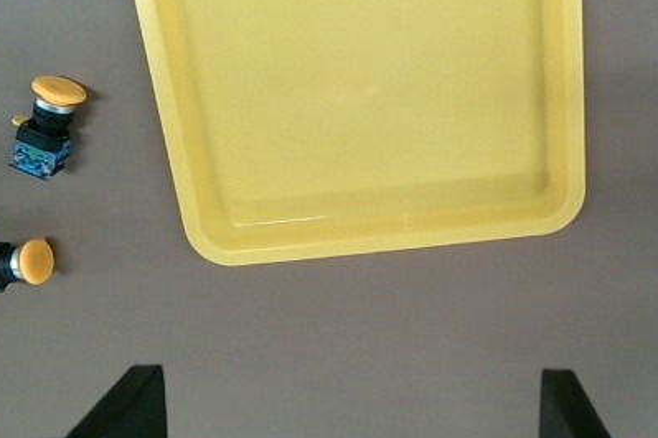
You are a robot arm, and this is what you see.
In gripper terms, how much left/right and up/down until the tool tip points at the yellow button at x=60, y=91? Left by 10.1 inches, up by 2.7 inches.
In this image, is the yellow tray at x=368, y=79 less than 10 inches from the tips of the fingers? No.
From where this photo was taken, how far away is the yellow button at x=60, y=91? Around 19.6 inches.
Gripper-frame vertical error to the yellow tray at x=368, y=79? Up by 3.0 inches.
